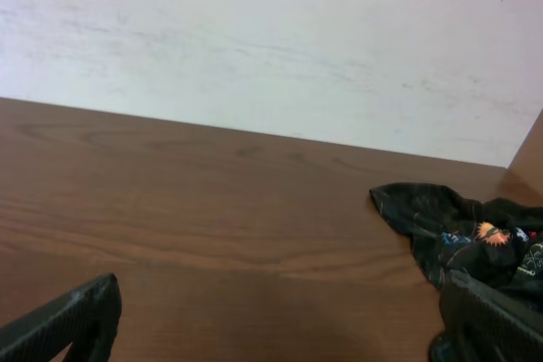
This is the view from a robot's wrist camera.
In a straight line, how far is the jersey near (494,253) from the fingertips? Reply in plain English. -> Around 14.7 inches to the jersey near (494,253).
